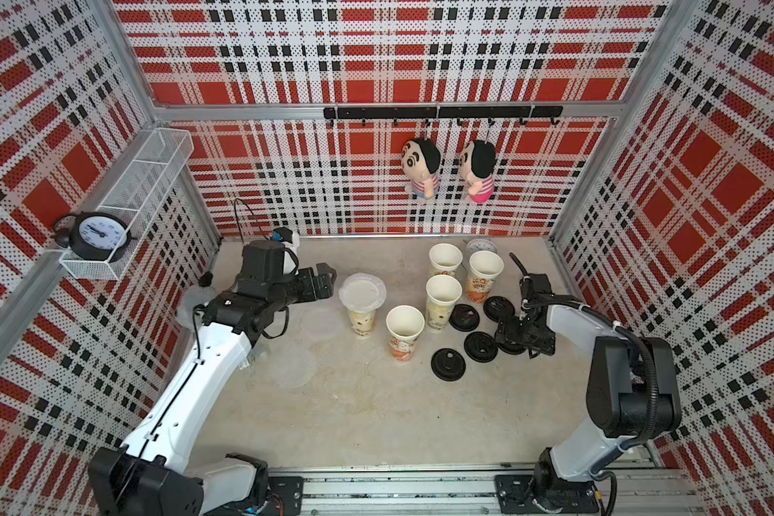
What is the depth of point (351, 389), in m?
0.902
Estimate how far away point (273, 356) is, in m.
0.964
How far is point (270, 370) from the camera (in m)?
0.937
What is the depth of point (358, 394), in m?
0.890
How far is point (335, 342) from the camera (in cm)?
99.2
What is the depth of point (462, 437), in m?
0.841
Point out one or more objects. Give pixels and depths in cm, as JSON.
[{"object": "black lid", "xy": [463, 317], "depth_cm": 101.0}, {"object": "black lid front", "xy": [449, 365], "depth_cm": 92.4}, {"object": "black lid", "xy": [496, 309], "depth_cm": 102.9}, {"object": "black lid", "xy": [480, 347], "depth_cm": 94.9}, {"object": "back left paper cup", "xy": [445, 257], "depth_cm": 99.4}, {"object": "small white clock", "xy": [477, 244], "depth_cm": 115.8}]
